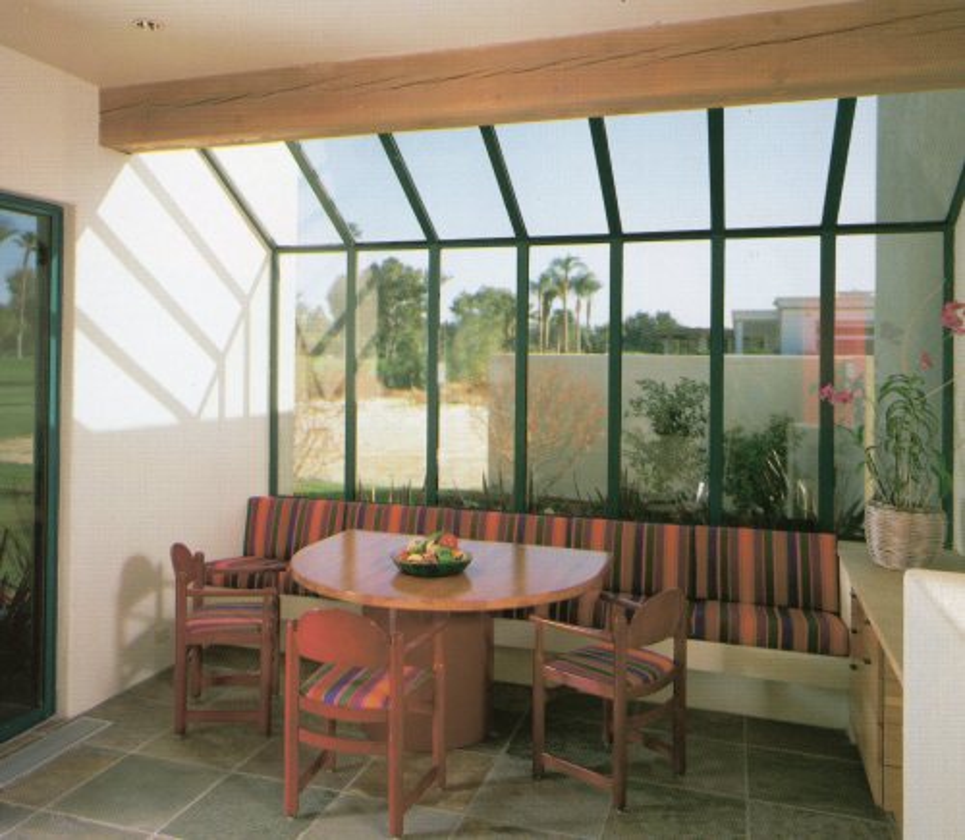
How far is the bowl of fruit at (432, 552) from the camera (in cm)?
364.6
